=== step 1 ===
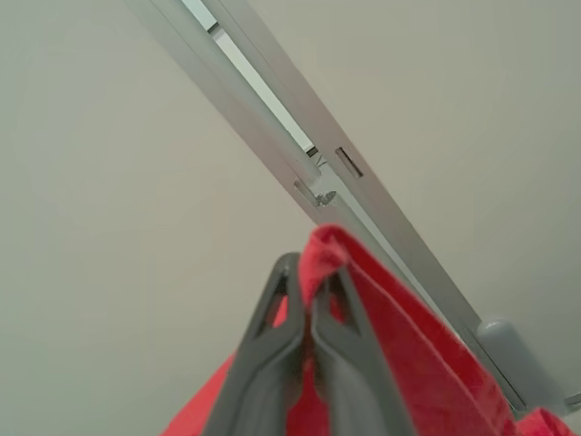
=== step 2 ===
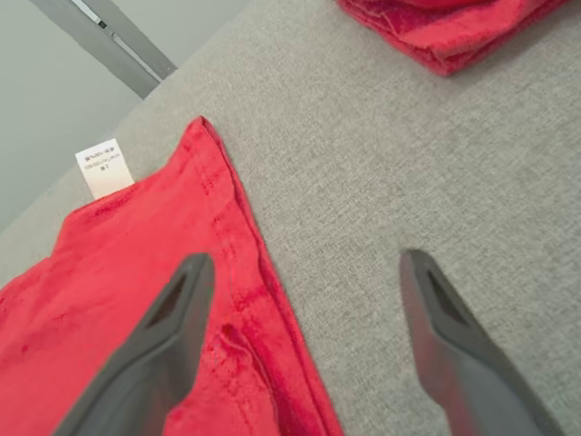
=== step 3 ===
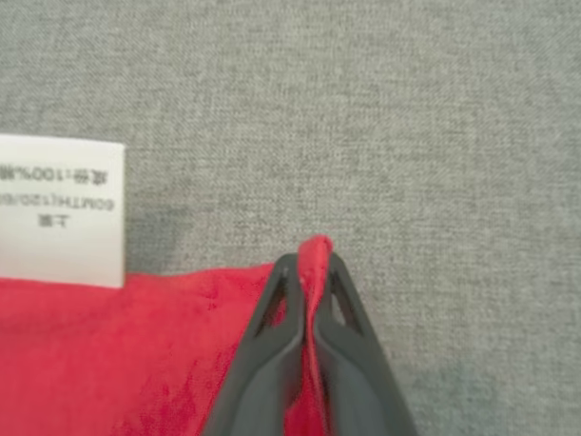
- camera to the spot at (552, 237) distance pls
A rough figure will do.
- roughly 4 inches
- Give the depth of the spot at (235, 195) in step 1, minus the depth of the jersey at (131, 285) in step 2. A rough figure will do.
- 9 inches
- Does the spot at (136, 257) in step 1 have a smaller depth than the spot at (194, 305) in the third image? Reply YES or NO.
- NO
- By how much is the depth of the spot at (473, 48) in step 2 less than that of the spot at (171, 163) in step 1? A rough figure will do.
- 11 inches
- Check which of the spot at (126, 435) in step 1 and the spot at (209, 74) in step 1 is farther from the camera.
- the spot at (126, 435) in step 1
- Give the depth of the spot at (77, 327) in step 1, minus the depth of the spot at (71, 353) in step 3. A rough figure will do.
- 18 inches
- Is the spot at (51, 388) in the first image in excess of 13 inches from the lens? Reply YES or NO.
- YES
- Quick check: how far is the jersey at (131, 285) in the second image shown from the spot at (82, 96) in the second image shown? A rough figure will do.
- roughly 22 inches
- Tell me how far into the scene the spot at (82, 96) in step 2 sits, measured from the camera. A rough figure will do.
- roughly 28 inches
